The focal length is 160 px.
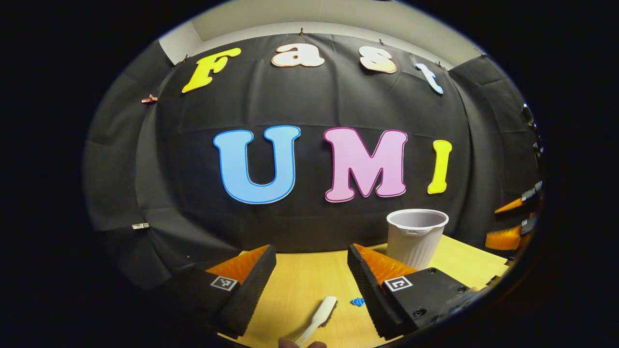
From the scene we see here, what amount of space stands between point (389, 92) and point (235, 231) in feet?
2.868

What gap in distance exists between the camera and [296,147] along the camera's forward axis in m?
0.482

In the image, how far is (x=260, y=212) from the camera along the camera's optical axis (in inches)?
19.80

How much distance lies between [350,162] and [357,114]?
0.197 m

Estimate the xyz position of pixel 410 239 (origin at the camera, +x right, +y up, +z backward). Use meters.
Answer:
(0.277, -0.192, -0.327)

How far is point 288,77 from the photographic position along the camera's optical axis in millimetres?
439

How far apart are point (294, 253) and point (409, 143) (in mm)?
688

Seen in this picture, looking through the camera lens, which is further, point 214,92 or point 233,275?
point 214,92

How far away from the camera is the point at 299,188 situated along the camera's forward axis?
50.2cm

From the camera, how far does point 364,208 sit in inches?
20.95

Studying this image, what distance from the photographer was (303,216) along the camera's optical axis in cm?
51.8

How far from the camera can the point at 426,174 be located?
0.538 m

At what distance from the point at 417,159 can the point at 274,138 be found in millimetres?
568

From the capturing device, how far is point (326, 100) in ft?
1.520

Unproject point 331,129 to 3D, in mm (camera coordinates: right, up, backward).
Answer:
(73, 178, -480)

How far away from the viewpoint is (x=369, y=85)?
1.523ft

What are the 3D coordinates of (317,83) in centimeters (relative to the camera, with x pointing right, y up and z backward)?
(2.8, 37.7, -45.1)

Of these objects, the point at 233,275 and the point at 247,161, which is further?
the point at 247,161

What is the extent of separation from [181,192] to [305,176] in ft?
1.663

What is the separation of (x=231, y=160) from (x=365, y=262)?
0.495 m
